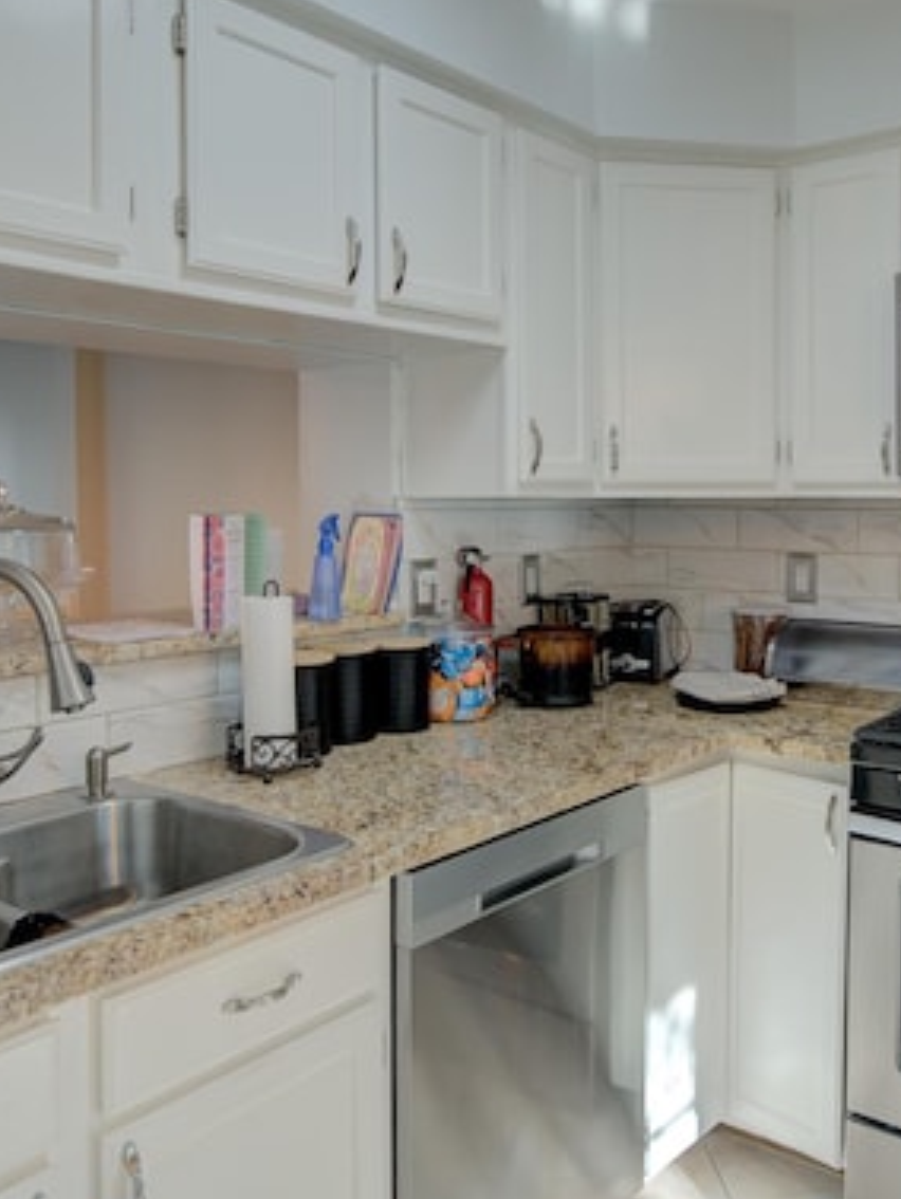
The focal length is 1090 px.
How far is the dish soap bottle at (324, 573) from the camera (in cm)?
237.7
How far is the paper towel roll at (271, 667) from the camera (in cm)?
184.1
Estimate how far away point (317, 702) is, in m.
2.01
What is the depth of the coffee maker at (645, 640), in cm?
278.3
